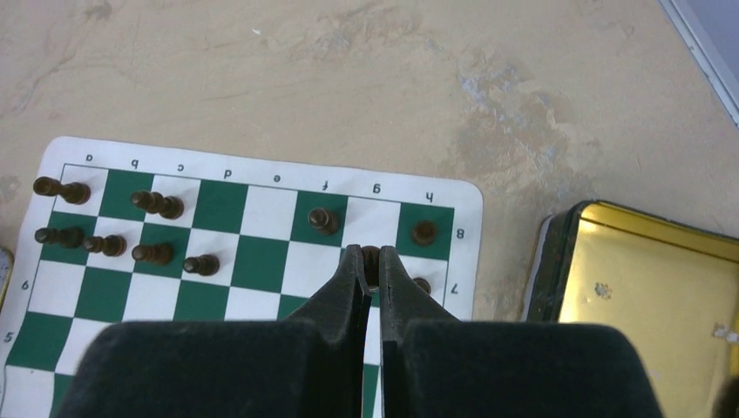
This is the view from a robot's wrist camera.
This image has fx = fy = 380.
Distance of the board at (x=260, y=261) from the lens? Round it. The camera is 27 cm from the board at (x=260, y=261).
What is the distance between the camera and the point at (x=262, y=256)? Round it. 27 cm from the camera.
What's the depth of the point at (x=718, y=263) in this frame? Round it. The depth is 25 cm.
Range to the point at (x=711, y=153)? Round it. The point at (x=711, y=153) sits about 26 cm away.
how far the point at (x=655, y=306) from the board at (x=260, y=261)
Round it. Looks like 27 cm.
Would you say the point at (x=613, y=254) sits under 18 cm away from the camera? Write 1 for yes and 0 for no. 0
